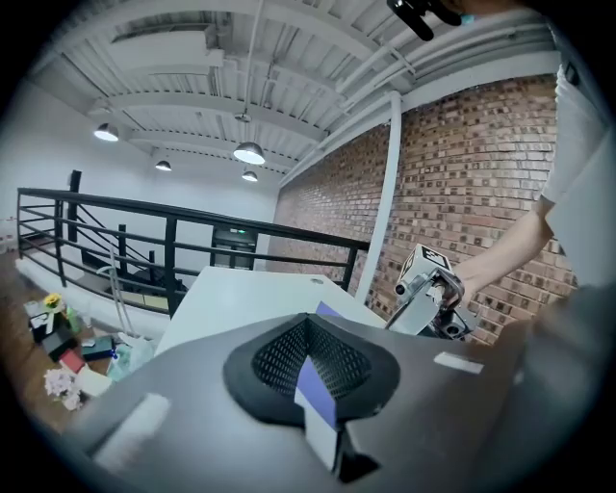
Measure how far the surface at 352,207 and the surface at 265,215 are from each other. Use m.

4.536 m

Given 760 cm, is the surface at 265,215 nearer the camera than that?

yep

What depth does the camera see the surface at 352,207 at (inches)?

64.6 in

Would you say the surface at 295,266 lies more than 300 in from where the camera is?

nope

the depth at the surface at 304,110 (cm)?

199.6 cm

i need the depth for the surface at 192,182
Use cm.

417.4 cm

